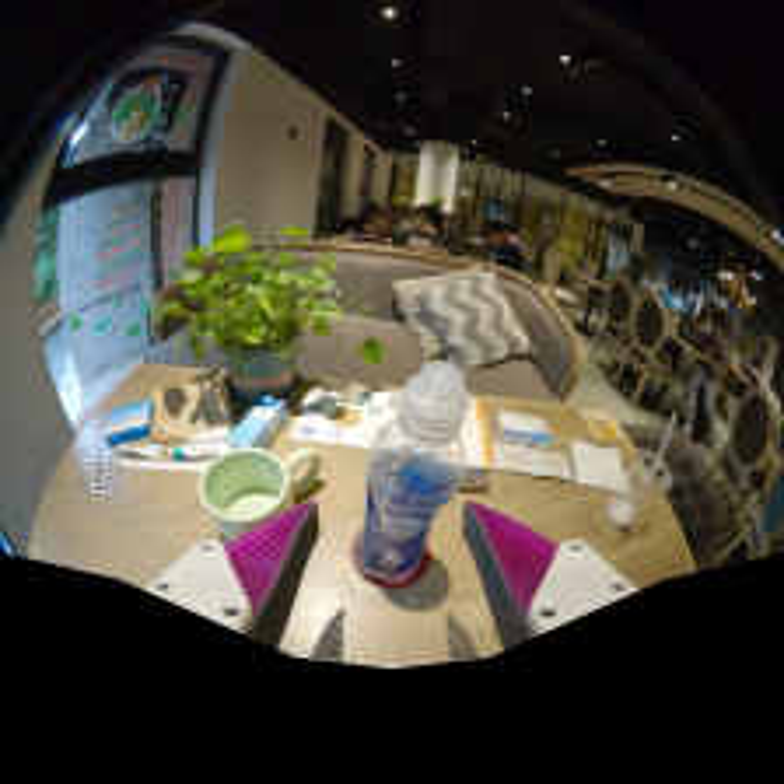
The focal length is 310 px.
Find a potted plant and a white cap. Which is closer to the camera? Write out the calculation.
Potted plant: pixel (253, 306), depth ≈ 38.9 cm
White cap: pixel (435, 400), depth ≈ 16.6 cm
Depths: 16.6 < 38.9
Answer: white cap
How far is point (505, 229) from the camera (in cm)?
202.8
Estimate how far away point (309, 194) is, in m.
2.689
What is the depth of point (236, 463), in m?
0.312
